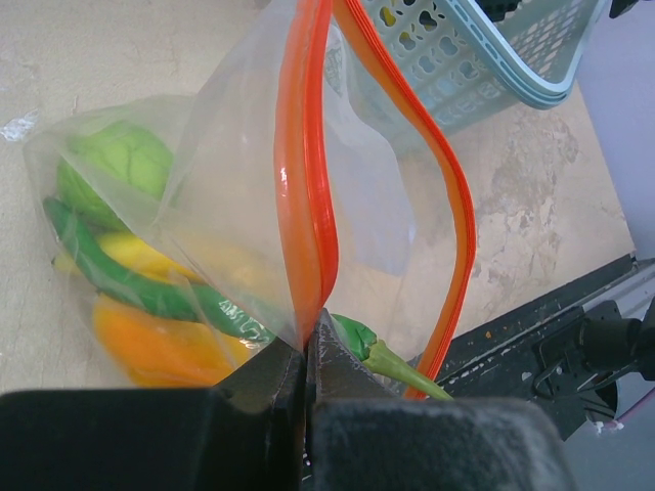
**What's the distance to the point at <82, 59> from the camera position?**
The camera is 28.9 cm from the point at <82, 59>.

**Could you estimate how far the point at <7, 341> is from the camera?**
23.6 cm from the camera.

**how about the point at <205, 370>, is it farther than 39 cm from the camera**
nope

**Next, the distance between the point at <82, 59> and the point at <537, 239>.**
It comes to 52.6 cm.

